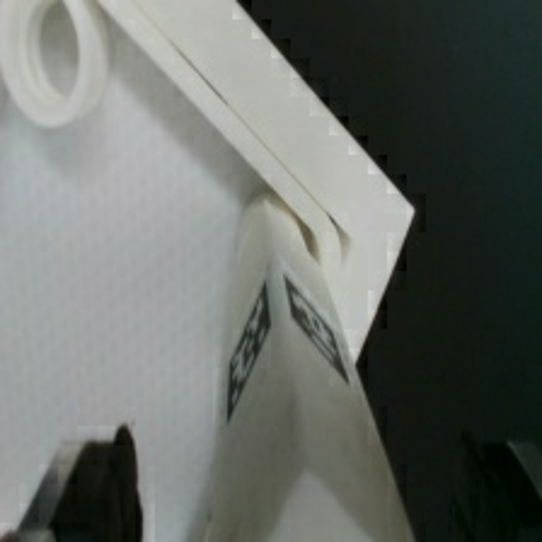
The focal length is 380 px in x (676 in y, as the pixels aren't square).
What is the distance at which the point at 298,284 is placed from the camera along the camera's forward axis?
0.408 ft

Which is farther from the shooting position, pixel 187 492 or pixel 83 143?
pixel 187 492

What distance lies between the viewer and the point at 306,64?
7.23 inches

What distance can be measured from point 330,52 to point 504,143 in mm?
97

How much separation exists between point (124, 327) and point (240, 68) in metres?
0.10

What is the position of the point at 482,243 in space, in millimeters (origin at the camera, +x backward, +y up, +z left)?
(-207, 7, -112)

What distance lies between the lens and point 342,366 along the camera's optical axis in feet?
0.35

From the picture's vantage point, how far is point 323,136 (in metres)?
0.16

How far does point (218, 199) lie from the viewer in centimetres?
18.8

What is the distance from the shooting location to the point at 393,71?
7.40 inches

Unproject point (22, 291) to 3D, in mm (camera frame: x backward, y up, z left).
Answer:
(-187, -7, 123)

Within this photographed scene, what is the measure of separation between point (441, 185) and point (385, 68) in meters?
0.05

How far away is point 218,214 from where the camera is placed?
190mm

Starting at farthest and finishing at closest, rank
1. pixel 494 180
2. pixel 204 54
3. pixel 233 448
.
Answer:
1. pixel 494 180
2. pixel 204 54
3. pixel 233 448

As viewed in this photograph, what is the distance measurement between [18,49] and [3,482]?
0.13 m

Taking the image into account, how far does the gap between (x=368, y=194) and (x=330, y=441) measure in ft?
0.34

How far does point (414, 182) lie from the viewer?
19.8cm

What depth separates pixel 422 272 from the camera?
0.21 metres

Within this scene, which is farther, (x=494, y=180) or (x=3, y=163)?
(x=494, y=180)

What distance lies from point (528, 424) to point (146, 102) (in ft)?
0.78

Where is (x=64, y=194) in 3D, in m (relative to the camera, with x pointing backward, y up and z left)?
(-0.182, 0.019, 0.100)

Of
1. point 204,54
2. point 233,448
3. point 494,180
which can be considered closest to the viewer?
point 233,448

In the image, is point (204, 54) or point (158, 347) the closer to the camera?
point (204, 54)
